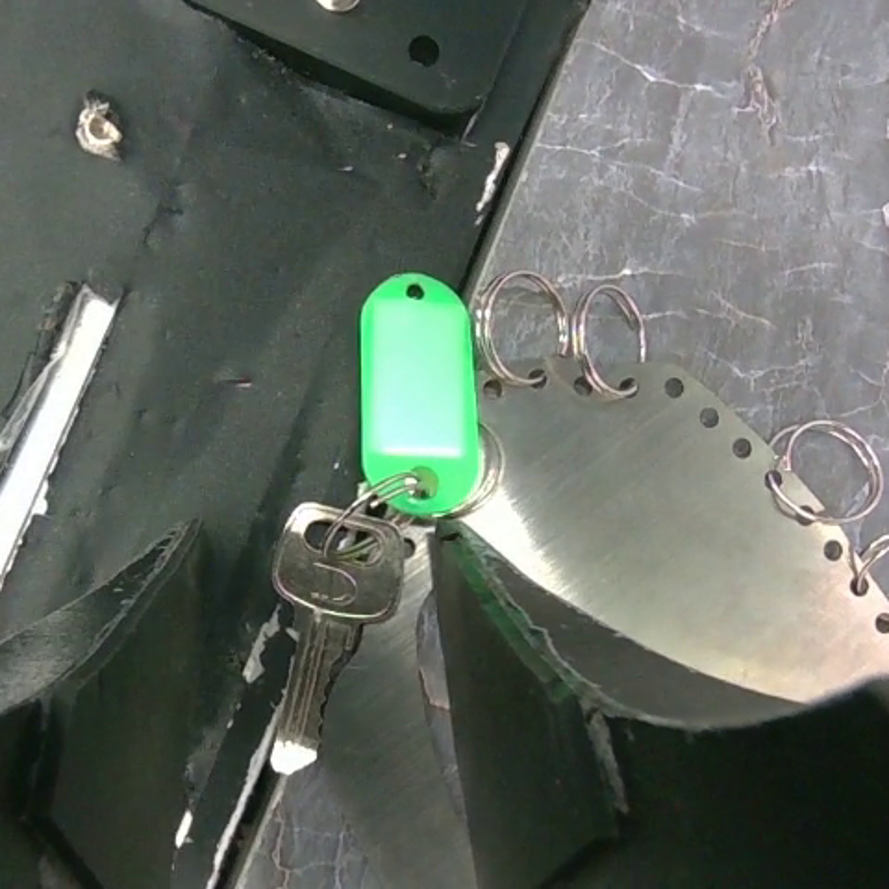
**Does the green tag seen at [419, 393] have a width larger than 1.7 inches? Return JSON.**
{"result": false}

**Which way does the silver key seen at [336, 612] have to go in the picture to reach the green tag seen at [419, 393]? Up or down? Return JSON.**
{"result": "up"}

